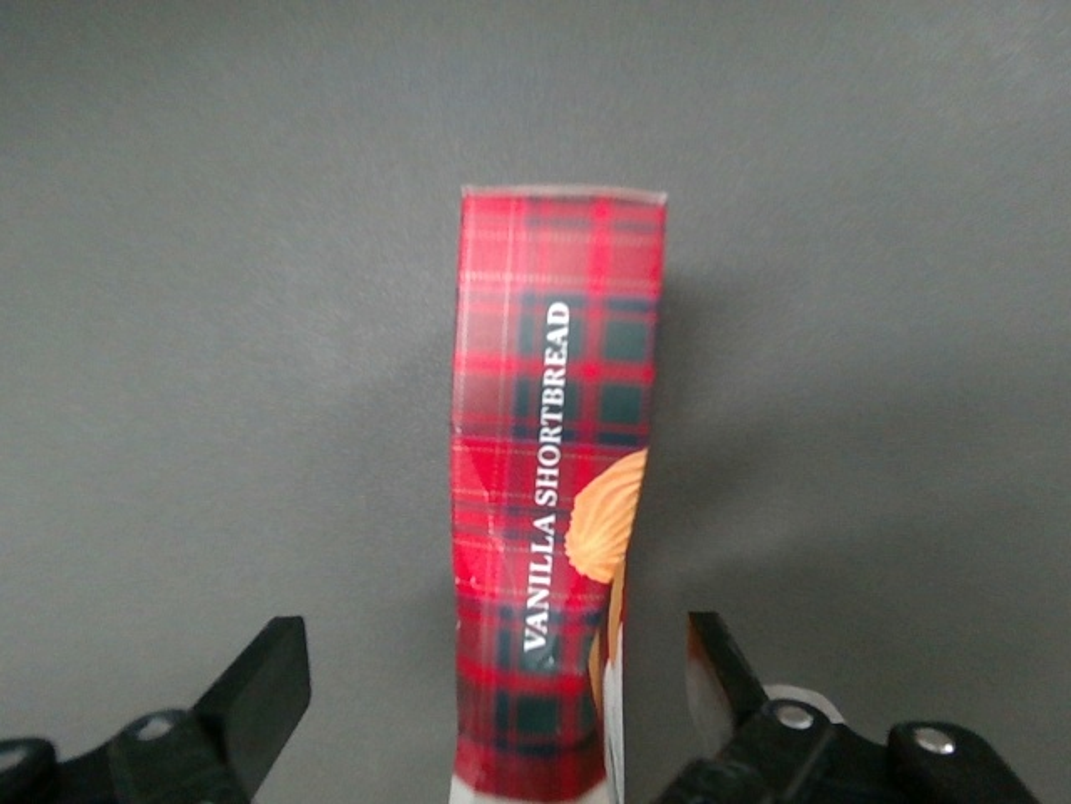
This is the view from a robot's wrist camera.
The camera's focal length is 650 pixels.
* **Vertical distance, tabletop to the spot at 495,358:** 106mm
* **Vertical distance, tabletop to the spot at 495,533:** 106mm
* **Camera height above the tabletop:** 228mm
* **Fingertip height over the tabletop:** 69mm
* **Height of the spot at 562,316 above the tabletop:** 105mm
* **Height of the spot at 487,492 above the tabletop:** 105mm
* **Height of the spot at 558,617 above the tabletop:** 105mm
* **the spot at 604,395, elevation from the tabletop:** 104mm
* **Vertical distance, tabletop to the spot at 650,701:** 0mm
